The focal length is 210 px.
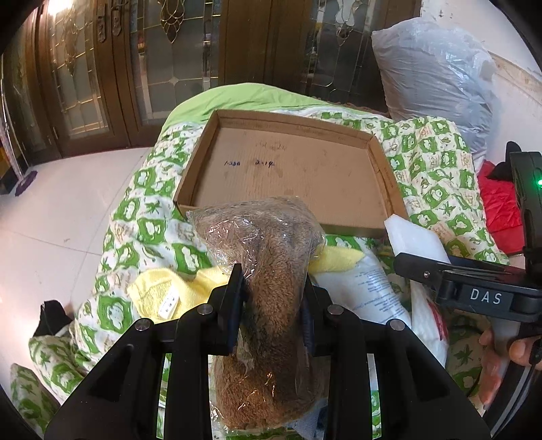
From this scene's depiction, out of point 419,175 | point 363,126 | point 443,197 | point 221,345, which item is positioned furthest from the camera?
point 363,126

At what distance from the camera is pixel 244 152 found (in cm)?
31.0

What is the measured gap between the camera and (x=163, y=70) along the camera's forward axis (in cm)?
78.8

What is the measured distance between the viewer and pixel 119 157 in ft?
3.41

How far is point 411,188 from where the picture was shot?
312mm

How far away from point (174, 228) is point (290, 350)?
183mm

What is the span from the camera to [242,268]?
11.3 cm

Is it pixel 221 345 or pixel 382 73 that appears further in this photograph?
pixel 382 73

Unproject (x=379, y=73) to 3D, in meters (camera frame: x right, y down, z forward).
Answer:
(0.599, -0.798, 0.793)

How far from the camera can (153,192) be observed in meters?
0.25

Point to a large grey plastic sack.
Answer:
(437, 71)

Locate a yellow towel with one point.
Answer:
(159, 294)

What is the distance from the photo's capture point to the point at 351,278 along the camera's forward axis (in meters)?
0.18

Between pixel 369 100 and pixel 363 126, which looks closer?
pixel 363 126

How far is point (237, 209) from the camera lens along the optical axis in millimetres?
134

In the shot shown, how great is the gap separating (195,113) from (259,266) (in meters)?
0.41

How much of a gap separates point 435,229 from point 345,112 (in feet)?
0.96

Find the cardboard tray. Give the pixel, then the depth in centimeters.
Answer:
[291, 176], 29.6 centimeters

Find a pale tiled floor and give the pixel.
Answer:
[58,210]

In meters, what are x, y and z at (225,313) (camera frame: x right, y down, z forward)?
(-0.017, 0.036, 0.075)

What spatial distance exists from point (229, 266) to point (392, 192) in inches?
11.29
